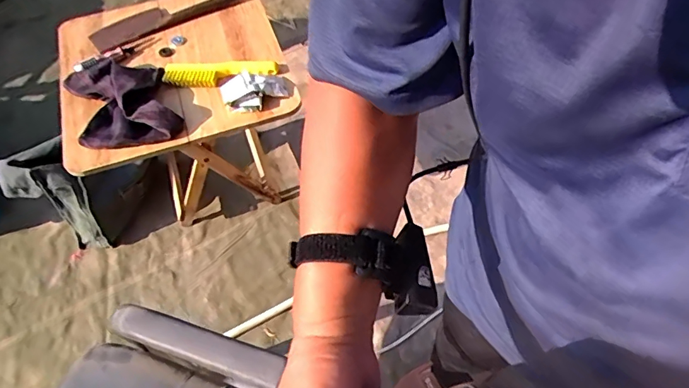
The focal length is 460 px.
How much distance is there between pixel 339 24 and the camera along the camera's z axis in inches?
12.20

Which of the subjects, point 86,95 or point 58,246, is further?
point 58,246

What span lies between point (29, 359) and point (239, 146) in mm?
780

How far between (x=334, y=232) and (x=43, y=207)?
134.9 cm

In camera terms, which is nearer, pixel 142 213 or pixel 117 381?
pixel 117 381

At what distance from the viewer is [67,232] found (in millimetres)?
1341

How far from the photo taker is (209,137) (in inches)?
37.68

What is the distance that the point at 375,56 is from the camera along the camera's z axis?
0.307 m

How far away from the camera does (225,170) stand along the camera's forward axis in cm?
117.5

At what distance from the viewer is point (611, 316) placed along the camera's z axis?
260 millimetres

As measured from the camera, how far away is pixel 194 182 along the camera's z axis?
1198 mm

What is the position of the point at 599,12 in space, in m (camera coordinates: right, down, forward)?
(0.092, -0.065, 0.167)

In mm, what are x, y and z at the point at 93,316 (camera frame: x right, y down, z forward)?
(-665, 325, 1223)

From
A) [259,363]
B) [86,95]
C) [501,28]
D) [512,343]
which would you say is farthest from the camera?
[86,95]

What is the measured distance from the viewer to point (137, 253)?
4.338ft

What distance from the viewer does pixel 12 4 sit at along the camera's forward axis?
6.127 feet

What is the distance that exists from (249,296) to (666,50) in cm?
119.1

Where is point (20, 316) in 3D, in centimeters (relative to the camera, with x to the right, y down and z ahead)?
(-85.1, 32.1, 121.4)

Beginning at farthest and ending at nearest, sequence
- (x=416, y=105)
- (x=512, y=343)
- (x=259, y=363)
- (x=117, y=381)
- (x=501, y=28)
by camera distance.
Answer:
1. (x=117, y=381)
2. (x=259, y=363)
3. (x=512, y=343)
4. (x=416, y=105)
5. (x=501, y=28)

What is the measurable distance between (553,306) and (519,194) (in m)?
0.084

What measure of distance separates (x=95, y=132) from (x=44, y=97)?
3.210 feet

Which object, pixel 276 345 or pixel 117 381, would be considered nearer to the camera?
pixel 117 381

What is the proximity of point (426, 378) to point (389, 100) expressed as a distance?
0.906 meters
